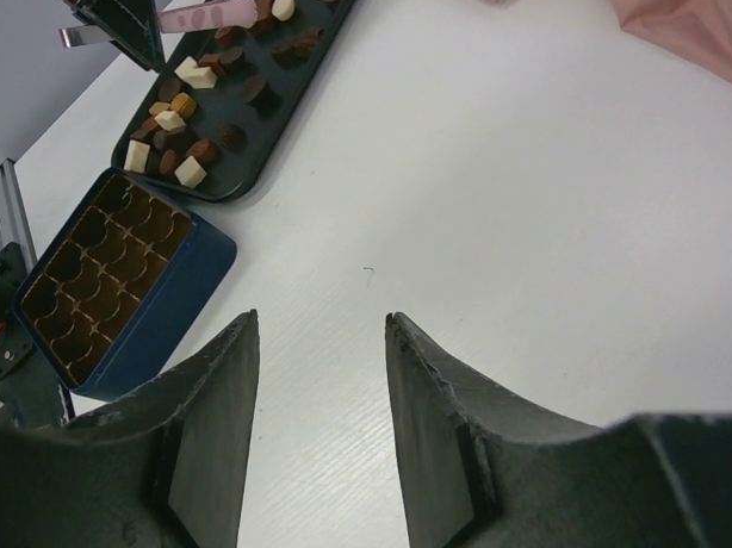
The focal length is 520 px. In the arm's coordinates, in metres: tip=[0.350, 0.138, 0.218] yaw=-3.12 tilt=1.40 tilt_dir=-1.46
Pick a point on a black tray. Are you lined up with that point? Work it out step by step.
Black tray: at (233, 173)
Spot straight below the gripper: (478, 435)
Offset right in the image ≈ -0.213 m
Offset up in the image ≈ 0.276 m
Image right, in the arm's axes = (cos(yaw), sin(yaw)) = (cos(-3.12), sin(-3.12)) = (-1.000, -0.022)
Image up, in the arm's axes = (-sin(yaw), cos(yaw)) = (0.022, -1.000)
Move = offset right × image right + offset up × image up = -0.213 × (-1.000, -0.022) + 0.276 × (0.022, -1.000) = (0.219, -0.271) m
Target = tip + move = (0.350, 0.138) + (0.219, -0.271) = (0.569, -0.133) m
Length of the move = √(0.219² + (-0.271)²) = 0.348 m
Lined up (within 0.02 m)? 0.348 ≥ 0.02, so no
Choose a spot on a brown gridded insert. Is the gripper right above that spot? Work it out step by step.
Brown gridded insert: at (81, 300)
Spot straight below the gripper: (478, 435)
Offset right in the image ≈ -0.347 m
Offset up in the image ≈ 0.144 m
Image right, in the arm's axes = (cos(yaw), sin(yaw)) = (cos(-3.12), sin(-3.12)) = (-1.000, -0.022)
Image up, in the arm's axes = (-sin(yaw), cos(yaw)) = (0.022, -1.000)
Move = offset right × image right + offset up × image up = -0.347 × (-1.000, -0.022) + 0.144 × (0.022, -1.000) = (0.350, -0.136) m
Target = tip + move = (0.350, 0.138) + (0.350, -0.136) = (0.700, 0.002) m
Length of the move = √(0.350² + (-0.136)²) = 0.375 m
Lined up (within 0.02 m)? 0.375 ≥ 0.02, so no
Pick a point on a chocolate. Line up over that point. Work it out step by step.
Chocolate: at (204, 149)
Spot straight below the gripper: (478, 435)
Offset right in the image ≈ -0.243 m
Offset up in the image ≈ 0.309 m
Image right, in the arm's axes = (cos(yaw), sin(yaw)) = (cos(-3.12), sin(-3.12)) = (-1.000, -0.022)
Image up, in the arm's axes = (-sin(yaw), cos(yaw)) = (0.022, -1.000)
Move = offset right × image right + offset up × image up = -0.243 × (-1.000, -0.022) + 0.309 × (0.022, -1.000) = (0.250, -0.304) m
Target = tip + move = (0.350, 0.138) + (0.250, -0.304) = (0.600, -0.166) m
Length of the move = √(0.250² + (-0.304)²) = 0.394 m
Lined up to begin with (within 0.02 m)? 0.394 ≥ 0.02, so no
